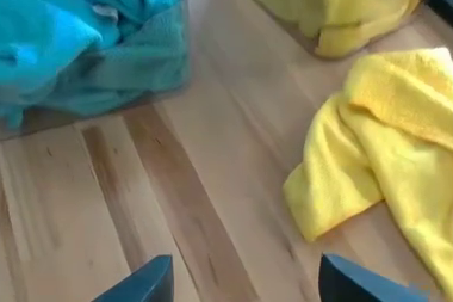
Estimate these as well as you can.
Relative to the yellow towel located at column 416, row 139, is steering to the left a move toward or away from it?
Away from.

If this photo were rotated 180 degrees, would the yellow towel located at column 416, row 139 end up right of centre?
No.

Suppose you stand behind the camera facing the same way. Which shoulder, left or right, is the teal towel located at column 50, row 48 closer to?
Left.

